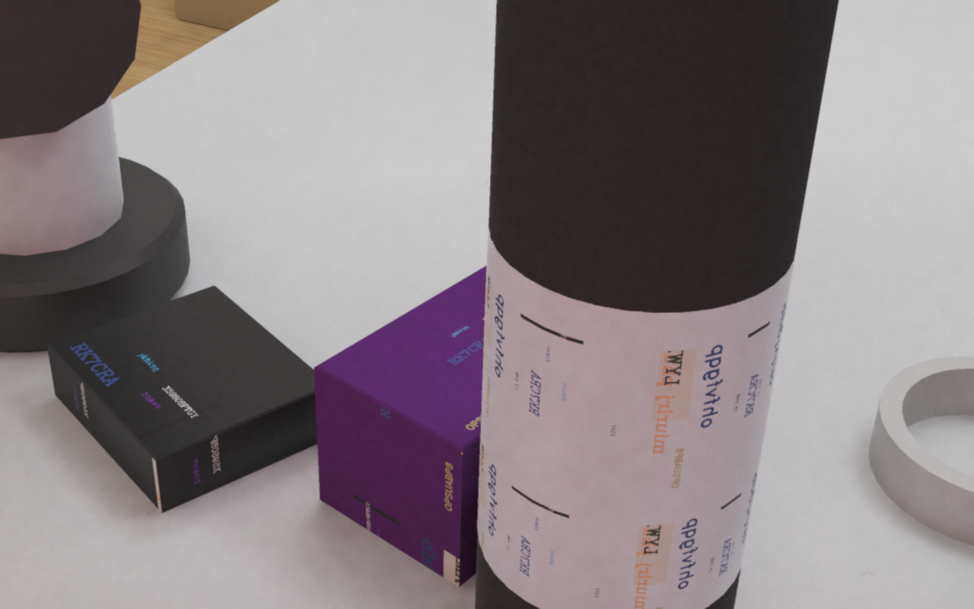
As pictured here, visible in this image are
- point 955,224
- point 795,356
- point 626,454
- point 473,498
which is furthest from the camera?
point 955,224

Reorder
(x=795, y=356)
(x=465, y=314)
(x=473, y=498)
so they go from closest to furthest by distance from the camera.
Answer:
(x=473, y=498)
(x=465, y=314)
(x=795, y=356)

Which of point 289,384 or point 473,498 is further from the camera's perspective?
point 289,384

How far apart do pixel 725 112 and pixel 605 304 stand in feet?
0.202

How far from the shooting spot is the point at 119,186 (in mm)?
644

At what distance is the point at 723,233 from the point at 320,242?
0.368 metres

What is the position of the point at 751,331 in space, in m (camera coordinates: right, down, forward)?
(0.072, 0.007, 0.386)

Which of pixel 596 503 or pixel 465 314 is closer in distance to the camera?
pixel 596 503

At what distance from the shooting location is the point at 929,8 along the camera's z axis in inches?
39.23

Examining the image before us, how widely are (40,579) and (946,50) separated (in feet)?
2.247

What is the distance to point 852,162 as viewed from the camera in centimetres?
79.2

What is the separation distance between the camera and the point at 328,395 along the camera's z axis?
506 millimetres

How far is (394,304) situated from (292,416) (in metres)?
0.119

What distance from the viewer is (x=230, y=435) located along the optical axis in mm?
533

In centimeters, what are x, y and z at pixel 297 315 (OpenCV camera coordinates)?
(-8.6, 0.5, 64.5)

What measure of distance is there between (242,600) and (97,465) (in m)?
0.097

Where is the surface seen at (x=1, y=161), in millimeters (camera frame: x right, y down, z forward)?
(-202, -59, 590)

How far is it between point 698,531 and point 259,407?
0.643 ft

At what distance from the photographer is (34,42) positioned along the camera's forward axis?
1.807 ft

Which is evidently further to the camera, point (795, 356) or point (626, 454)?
point (795, 356)

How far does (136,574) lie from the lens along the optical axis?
1.649 feet

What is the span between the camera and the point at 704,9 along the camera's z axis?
328 millimetres

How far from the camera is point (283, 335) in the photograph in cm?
63.1
